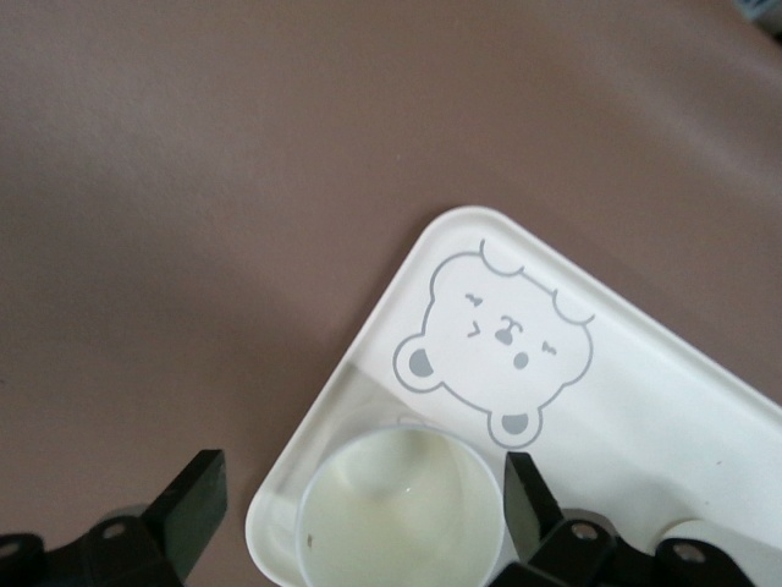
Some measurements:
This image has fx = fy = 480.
1. fingers to the tray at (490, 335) how far
[A] 1.0 inches [B] 4.6 inches [C] 2.2 inches
[B] 4.6 inches
2. Determine whether the cup at (400, 508) is positioned to the right of the gripper in the frame.
[A] No [B] Yes
[B] Yes
3. If we only count the gripper's forward direction, how far is the cup at (400, 508) from the fingertips?
[A] 7.7 inches [B] 4.6 inches [C] 2.8 inches
[C] 2.8 inches
